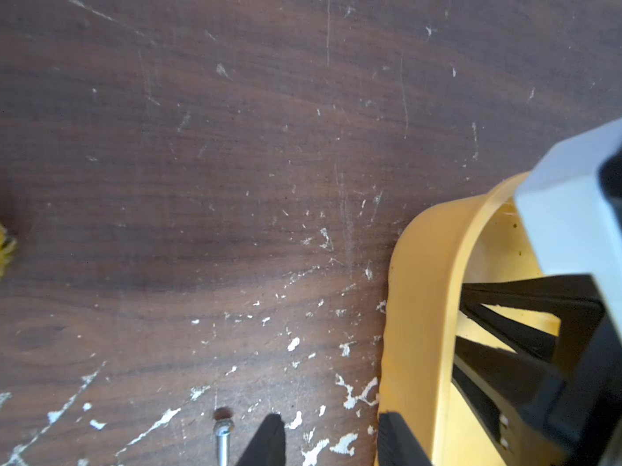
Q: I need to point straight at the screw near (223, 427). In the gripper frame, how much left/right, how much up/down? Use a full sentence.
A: The alignment correction needed for the screw near (223, 427) in the gripper's frame is 0.052 metres to the left and 0.048 metres down.
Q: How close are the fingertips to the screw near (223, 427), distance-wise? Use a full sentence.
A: The separation between the fingertips and the screw near (223, 427) measures 0.078 metres.
